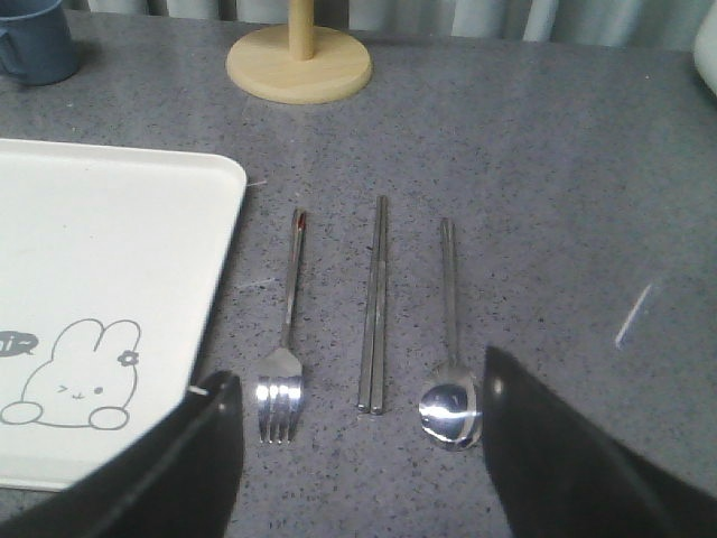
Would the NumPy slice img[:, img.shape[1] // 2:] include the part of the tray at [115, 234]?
No.
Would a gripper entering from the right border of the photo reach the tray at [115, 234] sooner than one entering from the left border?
No.
